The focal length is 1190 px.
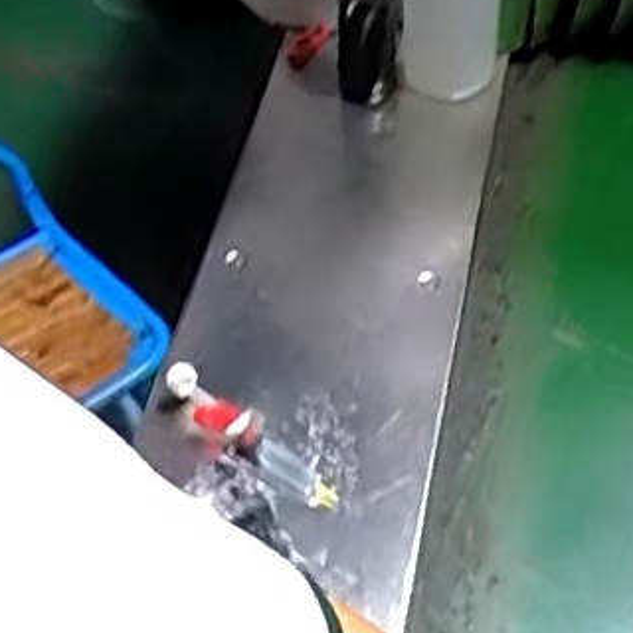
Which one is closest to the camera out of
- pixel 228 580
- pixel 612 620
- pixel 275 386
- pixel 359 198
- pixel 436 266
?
pixel 228 580

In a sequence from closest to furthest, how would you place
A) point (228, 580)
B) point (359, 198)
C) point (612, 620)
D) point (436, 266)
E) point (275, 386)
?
point (228, 580) < point (612, 620) < point (275, 386) < point (436, 266) < point (359, 198)

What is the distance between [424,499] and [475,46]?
0.489 meters

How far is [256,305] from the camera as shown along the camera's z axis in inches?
42.39

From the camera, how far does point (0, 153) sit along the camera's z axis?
1449 millimetres

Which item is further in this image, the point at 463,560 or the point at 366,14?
the point at 366,14

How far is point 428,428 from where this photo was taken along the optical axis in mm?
990

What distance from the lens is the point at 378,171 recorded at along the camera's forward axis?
1234mm

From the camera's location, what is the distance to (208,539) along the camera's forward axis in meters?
0.360

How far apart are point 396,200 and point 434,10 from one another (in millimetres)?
193

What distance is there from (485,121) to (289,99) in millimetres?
206

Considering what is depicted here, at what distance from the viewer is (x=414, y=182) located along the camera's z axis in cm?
123.5

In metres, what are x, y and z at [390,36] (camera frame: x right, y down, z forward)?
(0.074, -0.276, 1.194)

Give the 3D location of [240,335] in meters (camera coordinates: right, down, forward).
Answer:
(-0.067, 0.017, 1.072)

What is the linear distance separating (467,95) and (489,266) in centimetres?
19.7

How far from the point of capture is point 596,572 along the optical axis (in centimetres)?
89.1

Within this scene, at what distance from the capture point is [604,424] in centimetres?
109.3

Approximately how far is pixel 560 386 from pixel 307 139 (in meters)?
0.380

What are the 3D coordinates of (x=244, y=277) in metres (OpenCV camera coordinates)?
(-0.065, -0.035, 1.103)

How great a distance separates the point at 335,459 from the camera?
93.5 centimetres

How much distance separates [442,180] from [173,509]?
36.05 inches

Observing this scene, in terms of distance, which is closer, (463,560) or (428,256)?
(463,560)

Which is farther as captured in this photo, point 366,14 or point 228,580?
point 366,14
